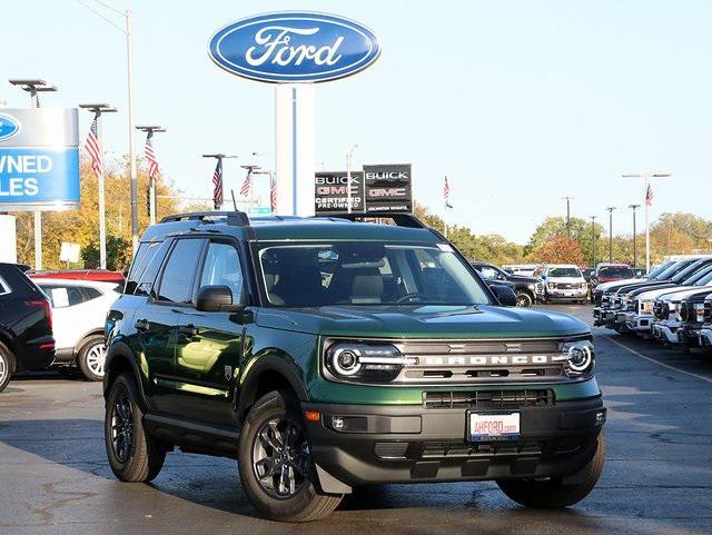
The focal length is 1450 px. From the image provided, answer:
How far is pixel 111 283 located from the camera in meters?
23.8

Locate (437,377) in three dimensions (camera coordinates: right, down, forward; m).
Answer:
(0.48, 0.64, 8.44)

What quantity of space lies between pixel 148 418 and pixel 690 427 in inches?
241

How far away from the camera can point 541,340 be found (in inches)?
343

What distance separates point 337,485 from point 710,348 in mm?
15513

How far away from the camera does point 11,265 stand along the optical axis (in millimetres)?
20641

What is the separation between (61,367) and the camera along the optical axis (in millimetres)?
23719

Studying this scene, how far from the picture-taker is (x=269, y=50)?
1356 inches

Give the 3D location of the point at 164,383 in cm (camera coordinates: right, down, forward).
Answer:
(-139, 84, 1045)

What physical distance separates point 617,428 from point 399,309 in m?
5.77

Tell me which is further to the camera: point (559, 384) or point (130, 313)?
point (130, 313)

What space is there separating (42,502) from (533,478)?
135 inches

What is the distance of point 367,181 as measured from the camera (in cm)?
6881

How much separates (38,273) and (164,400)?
16.7 metres

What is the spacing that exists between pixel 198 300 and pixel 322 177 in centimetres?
6278

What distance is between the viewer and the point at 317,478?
8.49 m

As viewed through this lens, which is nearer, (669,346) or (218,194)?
(669,346)

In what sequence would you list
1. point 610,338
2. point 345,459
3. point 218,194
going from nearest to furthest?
1. point 345,459
2. point 610,338
3. point 218,194

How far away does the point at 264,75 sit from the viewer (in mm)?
34500

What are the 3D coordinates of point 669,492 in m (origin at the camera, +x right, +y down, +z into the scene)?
(2.18, 1.56, 10.05)

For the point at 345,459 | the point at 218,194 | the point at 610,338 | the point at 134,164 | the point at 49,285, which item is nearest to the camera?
the point at 345,459

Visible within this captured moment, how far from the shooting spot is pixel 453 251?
34.4 feet

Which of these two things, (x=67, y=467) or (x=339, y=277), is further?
(x=67, y=467)
